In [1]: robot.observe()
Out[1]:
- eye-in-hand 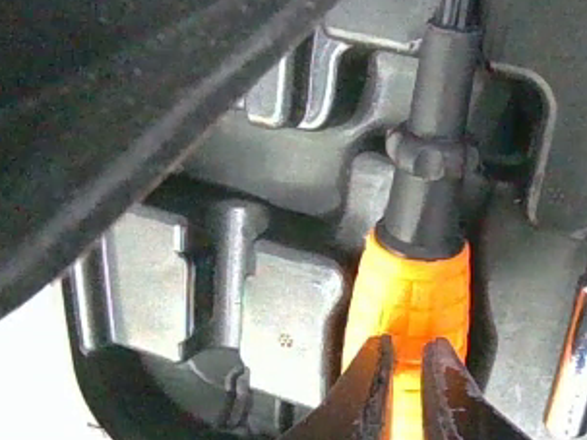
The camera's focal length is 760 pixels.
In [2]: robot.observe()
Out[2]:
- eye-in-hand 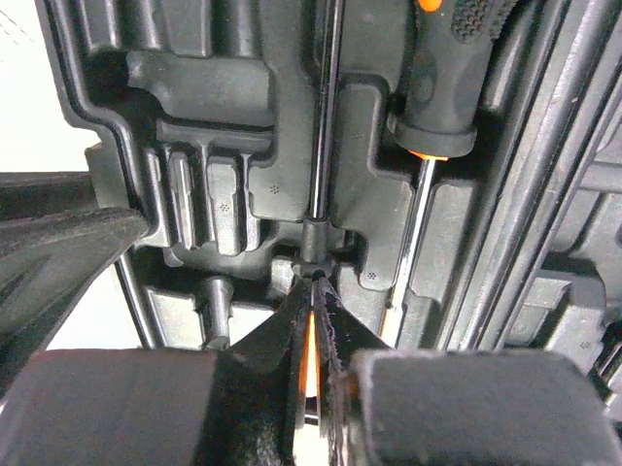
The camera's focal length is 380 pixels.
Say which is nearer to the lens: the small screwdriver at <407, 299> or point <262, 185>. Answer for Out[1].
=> small screwdriver at <407, 299>
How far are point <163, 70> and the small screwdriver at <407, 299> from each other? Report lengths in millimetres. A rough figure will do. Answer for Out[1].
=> 93
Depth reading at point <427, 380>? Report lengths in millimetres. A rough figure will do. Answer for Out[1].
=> 113
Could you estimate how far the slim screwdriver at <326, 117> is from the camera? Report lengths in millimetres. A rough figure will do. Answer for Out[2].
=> 111
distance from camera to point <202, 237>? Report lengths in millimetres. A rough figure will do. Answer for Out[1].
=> 175
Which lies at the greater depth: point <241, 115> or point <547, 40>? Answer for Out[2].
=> point <241, 115>
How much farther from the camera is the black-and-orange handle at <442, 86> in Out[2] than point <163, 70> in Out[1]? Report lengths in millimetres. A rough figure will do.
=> 37
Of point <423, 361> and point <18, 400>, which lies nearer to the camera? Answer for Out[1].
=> point <423, 361>
